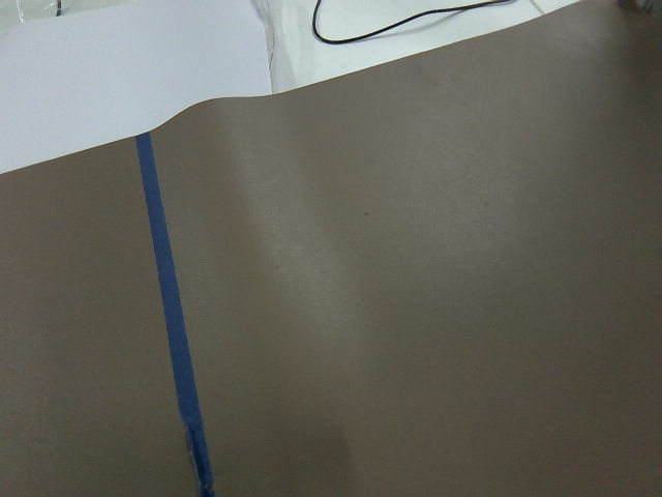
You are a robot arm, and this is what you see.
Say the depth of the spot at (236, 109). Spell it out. Thirty-three centimetres
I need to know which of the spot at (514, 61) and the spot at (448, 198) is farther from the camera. The spot at (514, 61)
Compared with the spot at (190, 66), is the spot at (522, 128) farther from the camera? No
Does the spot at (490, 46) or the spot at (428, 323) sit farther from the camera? The spot at (490, 46)
